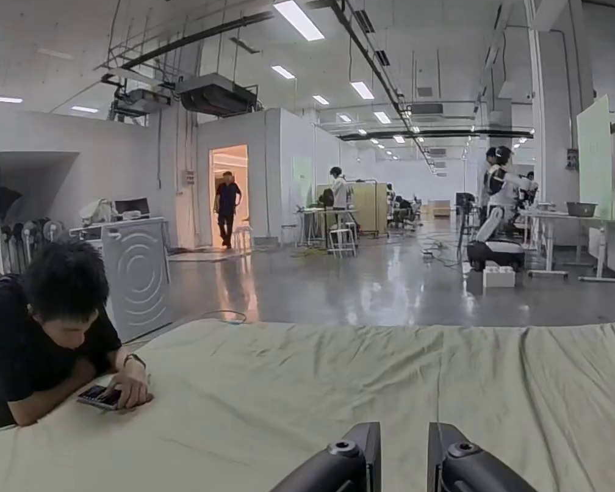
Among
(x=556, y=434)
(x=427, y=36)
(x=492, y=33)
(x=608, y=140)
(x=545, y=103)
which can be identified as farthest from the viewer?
(x=427, y=36)

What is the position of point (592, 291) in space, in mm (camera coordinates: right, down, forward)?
(2740, 411, 2557)

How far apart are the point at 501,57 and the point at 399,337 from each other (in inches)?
281.46

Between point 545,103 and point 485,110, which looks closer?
point 545,103

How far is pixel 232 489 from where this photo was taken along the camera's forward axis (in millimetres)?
409

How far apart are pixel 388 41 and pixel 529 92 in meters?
3.16

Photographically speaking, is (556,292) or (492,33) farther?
(492,33)

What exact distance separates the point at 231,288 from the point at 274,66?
5508 mm

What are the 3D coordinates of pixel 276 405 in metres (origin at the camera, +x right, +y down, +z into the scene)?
(-0.072, 0.302, 0.630)

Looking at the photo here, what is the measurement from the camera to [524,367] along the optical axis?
62.3 centimetres

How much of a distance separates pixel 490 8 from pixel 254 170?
5736 millimetres

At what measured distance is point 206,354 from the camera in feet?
3.03

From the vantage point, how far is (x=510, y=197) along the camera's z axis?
359.4cm

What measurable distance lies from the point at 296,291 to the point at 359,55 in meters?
5.36

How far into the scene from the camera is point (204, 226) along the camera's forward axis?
7812mm

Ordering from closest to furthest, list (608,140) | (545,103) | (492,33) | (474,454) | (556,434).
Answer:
(474,454) < (556,434) < (608,140) < (545,103) < (492,33)

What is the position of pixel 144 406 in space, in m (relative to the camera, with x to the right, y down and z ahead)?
(-0.364, 0.320, 0.651)

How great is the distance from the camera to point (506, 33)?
5226 mm

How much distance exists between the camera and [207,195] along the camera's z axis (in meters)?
7.80

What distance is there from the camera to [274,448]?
49.7cm

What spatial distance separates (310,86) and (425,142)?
119.44 inches

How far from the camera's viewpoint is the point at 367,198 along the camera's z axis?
275.37 inches
